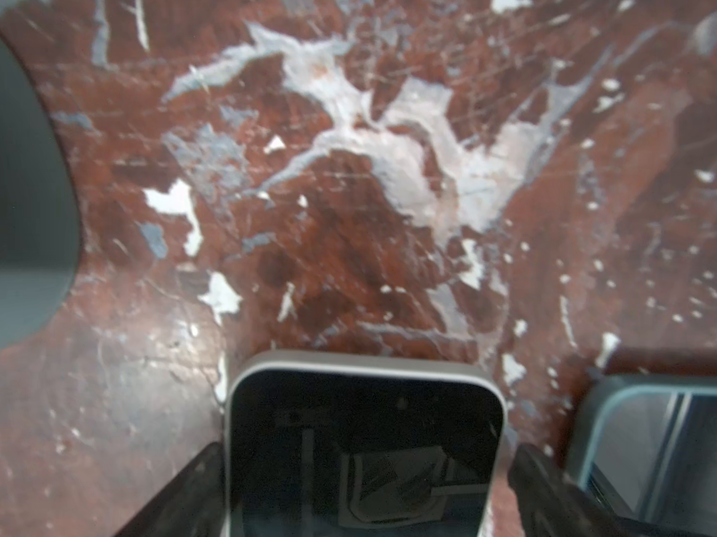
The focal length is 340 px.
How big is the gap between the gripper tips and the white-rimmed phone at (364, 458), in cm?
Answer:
0.3 centimeters
